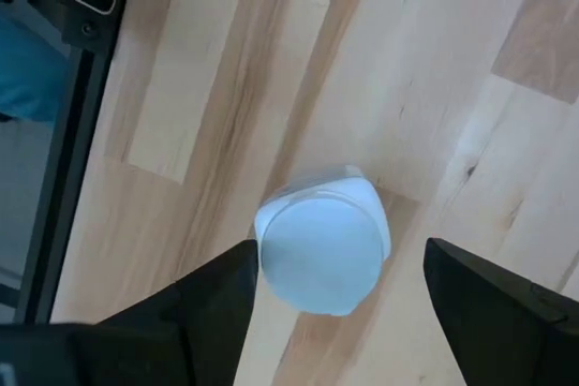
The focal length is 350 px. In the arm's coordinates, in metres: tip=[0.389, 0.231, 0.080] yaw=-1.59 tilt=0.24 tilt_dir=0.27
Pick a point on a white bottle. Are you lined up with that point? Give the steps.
White bottle: at (323, 254)
Where the gripper would land: (344, 255)
Gap right in the image: about -0.006 m
Gap up in the image: about 0.002 m
Image right, in the arm's axes = (cos(yaw), sin(yaw)) = (cos(-1.59), sin(-1.59)) = (-0.019, -1.000)
Image up, in the arm's axes = (-sin(yaw), cos(yaw)) = (1.000, -0.019)
Move = gap right * image right + gap up * image up = -0.006 * (-0.019, -1.000) + 0.002 * (1.000, -0.019) = (0.002, 0.006) m
Goal = tip + move = (0.389, 0.231) + (0.002, 0.006) = (0.391, 0.237) m
Length of the move = sqrt(0.002^2 + 0.006^2) = 0.006 m
Lined up (within 0.02 m)? 0.006 < 0.02, so yes
